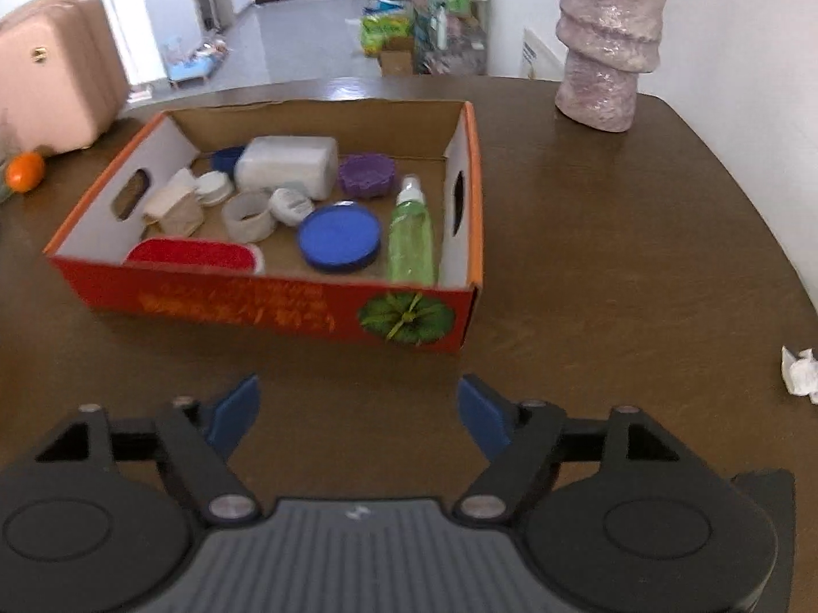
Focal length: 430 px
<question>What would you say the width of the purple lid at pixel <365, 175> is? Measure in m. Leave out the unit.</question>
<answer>0.051</answer>
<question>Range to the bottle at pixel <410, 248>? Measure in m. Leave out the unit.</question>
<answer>0.306</answer>
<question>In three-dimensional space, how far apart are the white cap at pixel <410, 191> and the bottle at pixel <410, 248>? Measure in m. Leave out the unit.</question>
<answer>0.069</answer>
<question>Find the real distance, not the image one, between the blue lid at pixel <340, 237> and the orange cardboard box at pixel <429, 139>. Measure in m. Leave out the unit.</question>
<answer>0.149</answer>
